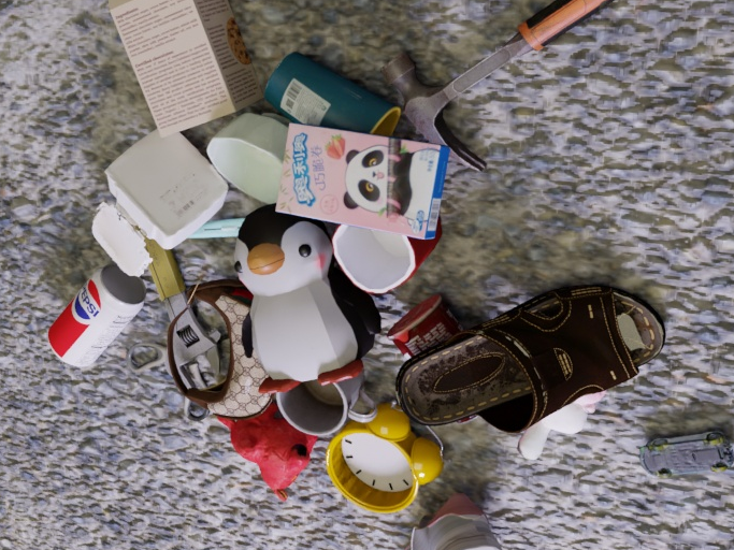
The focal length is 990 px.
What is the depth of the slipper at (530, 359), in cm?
95.7
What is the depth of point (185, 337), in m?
1.204
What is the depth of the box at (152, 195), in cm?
109.6
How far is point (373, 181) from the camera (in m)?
0.903
